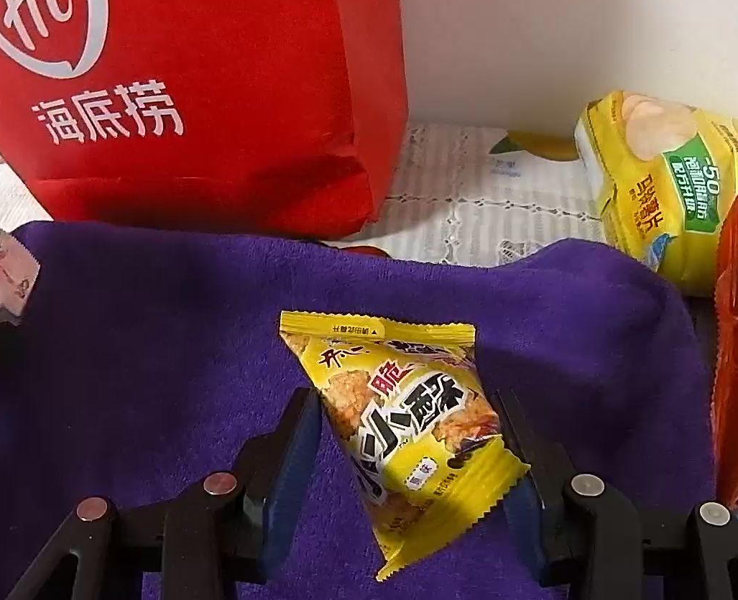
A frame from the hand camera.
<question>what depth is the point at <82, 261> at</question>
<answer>Approx. 7.4 in</answer>
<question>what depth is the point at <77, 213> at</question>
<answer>Approx. 8.4 in</answer>
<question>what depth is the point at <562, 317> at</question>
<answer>Approx. 5.6 in</answer>
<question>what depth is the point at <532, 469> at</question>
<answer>Approx. 3.1 in</answer>
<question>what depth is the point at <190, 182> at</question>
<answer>Approx. 7.0 in</answer>
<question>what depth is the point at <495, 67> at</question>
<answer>Approx. 8.8 in</answer>
